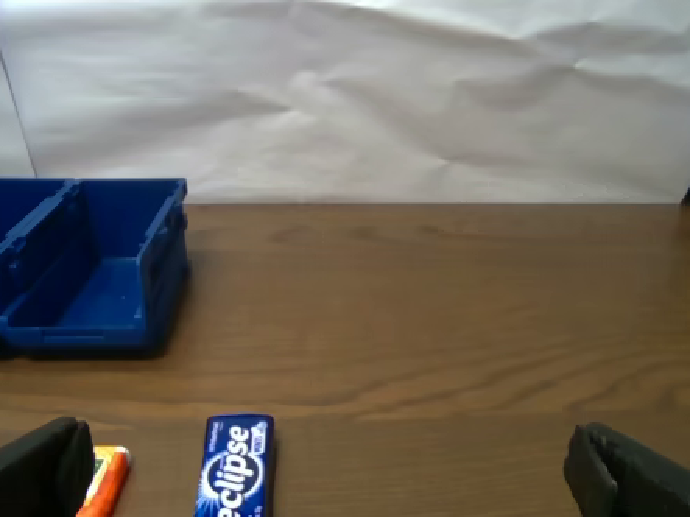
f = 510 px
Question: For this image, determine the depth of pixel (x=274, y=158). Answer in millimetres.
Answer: 584 mm.

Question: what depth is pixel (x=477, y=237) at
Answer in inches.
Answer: 22.2 in.

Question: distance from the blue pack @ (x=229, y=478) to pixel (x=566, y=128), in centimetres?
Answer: 54.4 cm.

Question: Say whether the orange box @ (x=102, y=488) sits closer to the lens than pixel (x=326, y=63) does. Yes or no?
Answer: Yes.

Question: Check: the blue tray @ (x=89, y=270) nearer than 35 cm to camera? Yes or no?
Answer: No.

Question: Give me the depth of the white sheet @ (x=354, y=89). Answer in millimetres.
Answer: 554 mm.

